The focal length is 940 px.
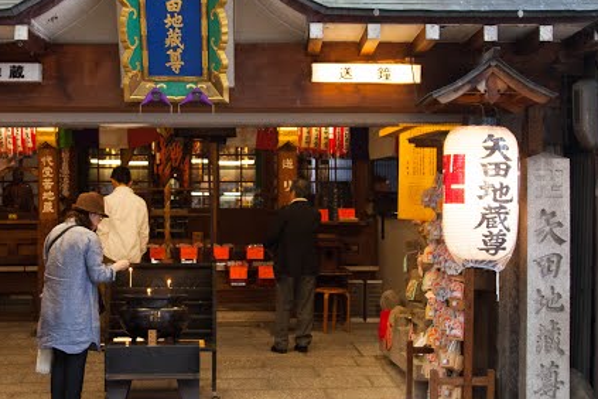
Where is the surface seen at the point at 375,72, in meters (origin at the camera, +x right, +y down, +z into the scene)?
(0.65, -1.11, 8.50)

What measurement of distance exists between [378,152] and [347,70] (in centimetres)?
759

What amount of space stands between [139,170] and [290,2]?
1015cm

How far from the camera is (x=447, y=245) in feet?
25.4

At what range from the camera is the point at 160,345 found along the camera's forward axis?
9.20 metres

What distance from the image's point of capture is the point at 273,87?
8.43 metres

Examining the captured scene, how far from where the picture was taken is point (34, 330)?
14701 mm

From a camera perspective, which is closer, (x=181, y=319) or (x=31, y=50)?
(x=31, y=50)

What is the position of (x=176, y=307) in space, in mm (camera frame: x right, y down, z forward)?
(-1418, 1246, 10776)

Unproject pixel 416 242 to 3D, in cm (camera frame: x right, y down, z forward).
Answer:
(144, 54, 1224)

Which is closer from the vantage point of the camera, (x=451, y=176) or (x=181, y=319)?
(x=451, y=176)

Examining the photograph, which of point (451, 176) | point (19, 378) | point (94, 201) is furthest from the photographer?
point (19, 378)

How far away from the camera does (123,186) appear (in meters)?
11.3

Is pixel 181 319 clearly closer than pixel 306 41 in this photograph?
No

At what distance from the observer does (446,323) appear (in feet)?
28.4

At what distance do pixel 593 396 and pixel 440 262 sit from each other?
5.40ft

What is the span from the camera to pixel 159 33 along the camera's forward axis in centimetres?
761

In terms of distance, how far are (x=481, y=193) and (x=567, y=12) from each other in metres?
1.56

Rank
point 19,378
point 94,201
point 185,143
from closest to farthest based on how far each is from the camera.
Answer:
point 94,201, point 19,378, point 185,143

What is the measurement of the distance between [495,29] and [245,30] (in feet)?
6.85

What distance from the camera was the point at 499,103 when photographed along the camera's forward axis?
7772 millimetres

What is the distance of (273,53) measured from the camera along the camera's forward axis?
27.7ft

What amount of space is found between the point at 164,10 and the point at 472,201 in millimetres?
2832
